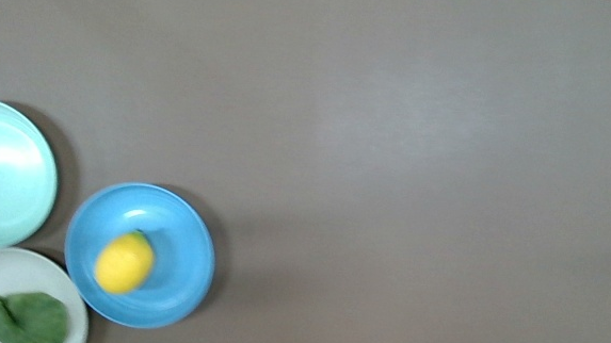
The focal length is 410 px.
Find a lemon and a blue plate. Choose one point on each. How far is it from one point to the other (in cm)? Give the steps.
Lemon: pixel (125, 262), depth ≈ 50.9 cm
Blue plate: pixel (122, 209), depth ≈ 56.3 cm
Gap in the image plane ≈ 7.3 cm
Depth gap = 56.3 − 50.9 = 5.4 cm
Straight-line distance = √(gap in the image plane² + depth gap²) = √(7.3² + 5.4²) = 9.1 cm
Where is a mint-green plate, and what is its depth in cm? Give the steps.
Position in the image: (20, 161)
Edges: (21, 114), (21, 240)
Size in pixels = 240 − 114 = 126 px
Actual size ≈ 16.9 cm
Depth = focal length × actual size / size in pixels = 410 × 16.9 / 126 = 55.0 cm
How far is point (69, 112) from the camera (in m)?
0.555
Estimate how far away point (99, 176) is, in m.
0.566
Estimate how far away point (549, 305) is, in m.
0.579
